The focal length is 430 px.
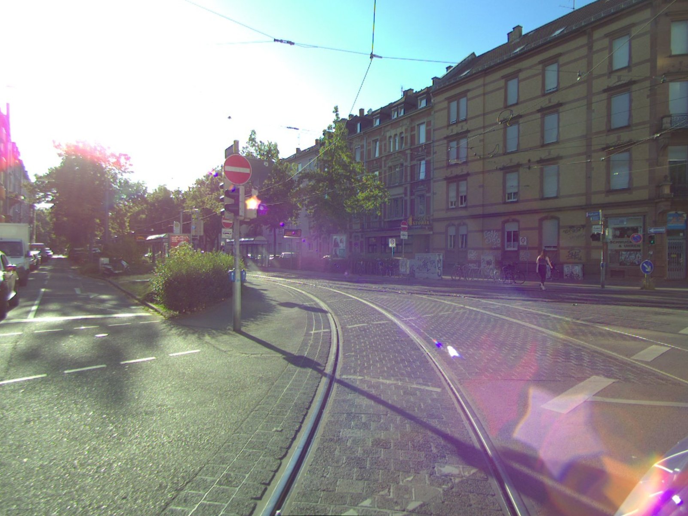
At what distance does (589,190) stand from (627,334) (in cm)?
2514

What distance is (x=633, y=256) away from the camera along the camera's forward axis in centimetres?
2756

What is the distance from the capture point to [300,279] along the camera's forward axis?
73.6ft

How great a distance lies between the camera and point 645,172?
26.9m

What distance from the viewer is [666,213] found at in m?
26.2

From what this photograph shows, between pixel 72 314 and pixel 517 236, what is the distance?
36.3 metres

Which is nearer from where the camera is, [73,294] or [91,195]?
[73,294]

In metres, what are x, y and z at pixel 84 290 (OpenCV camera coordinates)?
(-11.14, 1.33, 17.84)

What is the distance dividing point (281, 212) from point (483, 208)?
20.3m

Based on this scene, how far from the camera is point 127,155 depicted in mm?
47776

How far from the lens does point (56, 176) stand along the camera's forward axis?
42.6 m

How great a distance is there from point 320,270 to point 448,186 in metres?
15.3

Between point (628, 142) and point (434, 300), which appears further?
point (628, 142)

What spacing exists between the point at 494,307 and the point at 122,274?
2296cm

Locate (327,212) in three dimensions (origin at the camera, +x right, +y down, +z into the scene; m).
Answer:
(-1.50, -3.85, 37.61)

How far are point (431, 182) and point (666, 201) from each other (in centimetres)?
1920

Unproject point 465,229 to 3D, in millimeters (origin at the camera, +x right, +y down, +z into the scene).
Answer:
(10723, -2436, 38368)

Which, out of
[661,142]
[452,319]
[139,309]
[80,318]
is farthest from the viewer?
[661,142]

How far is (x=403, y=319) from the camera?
932cm

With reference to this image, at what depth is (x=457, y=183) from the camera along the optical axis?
38878 mm

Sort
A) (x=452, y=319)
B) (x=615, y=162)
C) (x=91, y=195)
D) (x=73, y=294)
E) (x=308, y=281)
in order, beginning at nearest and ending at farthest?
(x=452, y=319)
(x=73, y=294)
(x=308, y=281)
(x=615, y=162)
(x=91, y=195)

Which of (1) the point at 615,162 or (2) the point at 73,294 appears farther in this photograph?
(1) the point at 615,162

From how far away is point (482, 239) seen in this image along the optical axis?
3659cm
